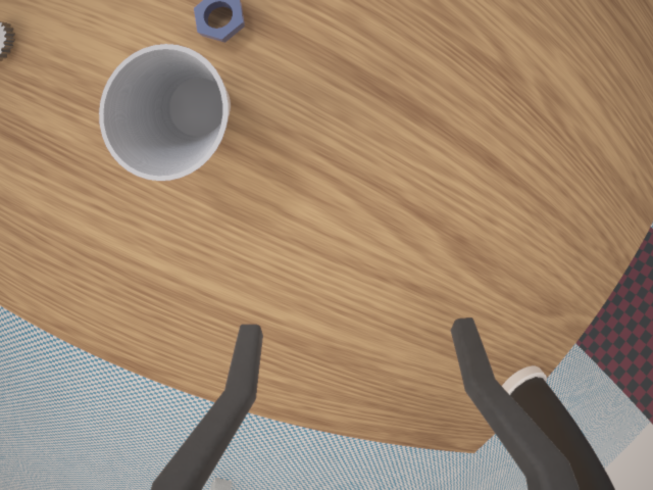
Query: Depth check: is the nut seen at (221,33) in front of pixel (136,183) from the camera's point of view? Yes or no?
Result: yes
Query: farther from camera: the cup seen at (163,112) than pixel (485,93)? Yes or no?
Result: no
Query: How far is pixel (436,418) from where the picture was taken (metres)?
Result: roughly 0.504 metres
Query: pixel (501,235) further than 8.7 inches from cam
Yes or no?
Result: yes
